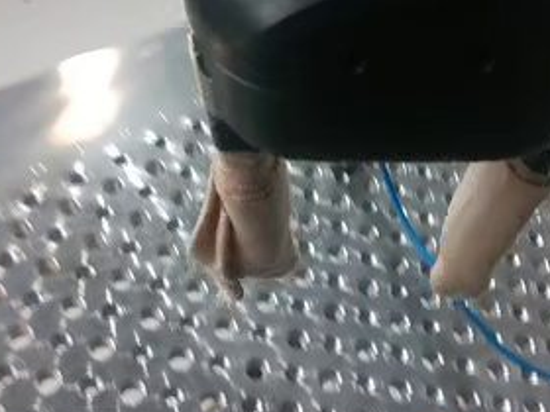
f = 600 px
* **3D dist the point at (252, 399) to the point at (431, 367):** 7.3 cm
* **depth reading for the point at (497, 348):** 24.4 cm
* **estimated 3D distance, the point at (346, 334) to the point at (378, 334):** 1.3 cm
